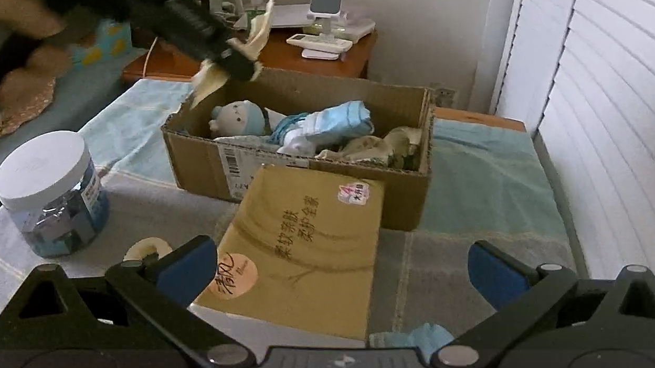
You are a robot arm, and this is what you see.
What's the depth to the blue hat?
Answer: 14.5 in.
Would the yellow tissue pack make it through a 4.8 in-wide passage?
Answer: Yes.
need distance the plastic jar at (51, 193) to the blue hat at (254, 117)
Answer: 7.9 in.
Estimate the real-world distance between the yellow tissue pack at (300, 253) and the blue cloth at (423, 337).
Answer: 3.4 in.
